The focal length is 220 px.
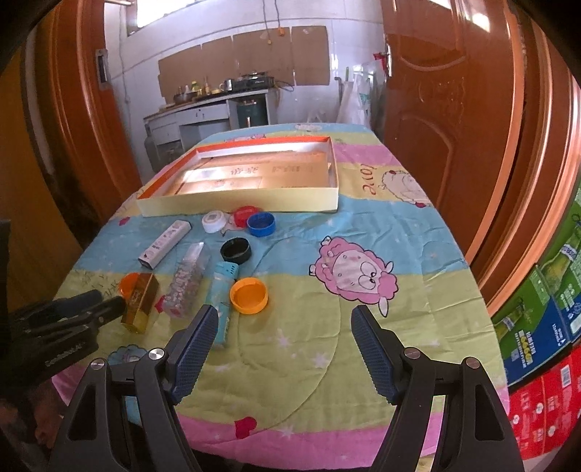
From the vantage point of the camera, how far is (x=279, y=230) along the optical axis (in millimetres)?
245

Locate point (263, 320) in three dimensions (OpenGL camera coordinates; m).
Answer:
(-0.018, -0.055, -0.167)

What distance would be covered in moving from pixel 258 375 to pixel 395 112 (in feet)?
3.707

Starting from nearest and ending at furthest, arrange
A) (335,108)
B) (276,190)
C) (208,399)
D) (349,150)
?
1. (208,399)
2. (276,190)
3. (349,150)
4. (335,108)

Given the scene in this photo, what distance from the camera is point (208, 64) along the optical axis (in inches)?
62.08

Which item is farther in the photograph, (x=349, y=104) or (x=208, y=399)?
(x=349, y=104)

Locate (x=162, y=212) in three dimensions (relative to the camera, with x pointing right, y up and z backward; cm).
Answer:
(-18.4, 5.4, -29.5)

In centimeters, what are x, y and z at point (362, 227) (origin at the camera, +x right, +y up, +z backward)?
(8.5, 2.4, -23.8)

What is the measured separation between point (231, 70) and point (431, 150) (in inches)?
80.01

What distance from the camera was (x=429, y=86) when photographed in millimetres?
486

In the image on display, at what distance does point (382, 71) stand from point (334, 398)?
240.3cm

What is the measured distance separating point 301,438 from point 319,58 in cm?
237.3

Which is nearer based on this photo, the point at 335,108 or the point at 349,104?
the point at 349,104

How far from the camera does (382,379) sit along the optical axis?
0.069 m

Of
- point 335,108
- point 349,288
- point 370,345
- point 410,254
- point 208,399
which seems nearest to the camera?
point 370,345

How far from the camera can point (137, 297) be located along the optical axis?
17.2cm

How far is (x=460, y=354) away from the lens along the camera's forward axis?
0.396 feet

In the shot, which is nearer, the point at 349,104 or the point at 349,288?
the point at 349,288

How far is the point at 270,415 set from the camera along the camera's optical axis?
0.370 ft

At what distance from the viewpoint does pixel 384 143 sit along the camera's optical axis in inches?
40.73

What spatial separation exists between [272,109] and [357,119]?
29.22 inches

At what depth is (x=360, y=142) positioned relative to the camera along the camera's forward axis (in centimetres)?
47.8

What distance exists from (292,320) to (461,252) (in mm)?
202
